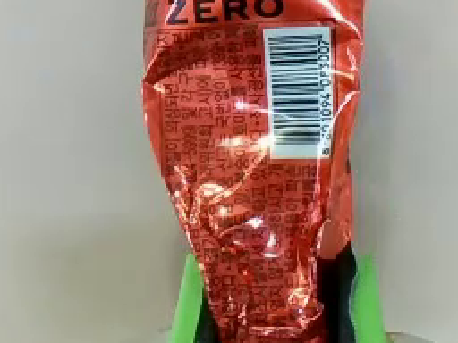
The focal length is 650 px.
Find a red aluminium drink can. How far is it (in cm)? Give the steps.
Pixel: (254, 2)
Opposite edges: (171, 192), (350, 200)
Span in the image = √((350 - 171)² + (200 - 192)²) = 179 px
Real span ≈ 3.8 cm
Distance from the camera = focal length · real span / span in the image = 650 · 3.8 / 179 = 13.8 cm
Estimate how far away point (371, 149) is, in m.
0.175
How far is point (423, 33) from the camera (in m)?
0.171
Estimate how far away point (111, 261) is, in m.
0.178
